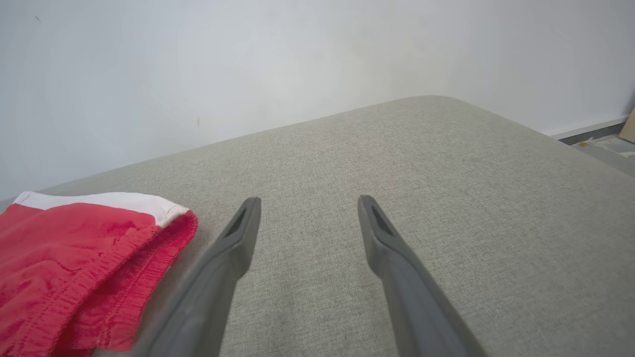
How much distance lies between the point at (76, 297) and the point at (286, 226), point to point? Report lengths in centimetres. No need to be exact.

Somewhere around 13 cm.

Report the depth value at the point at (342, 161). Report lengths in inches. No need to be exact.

Approximately 10 in.

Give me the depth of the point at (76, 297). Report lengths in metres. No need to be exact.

Maybe 0.13 m.

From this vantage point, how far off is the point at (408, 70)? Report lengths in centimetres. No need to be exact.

I'd estimate 55 cm.

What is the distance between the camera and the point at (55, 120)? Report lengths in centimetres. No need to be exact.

47 cm from the camera.

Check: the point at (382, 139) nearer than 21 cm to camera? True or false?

false

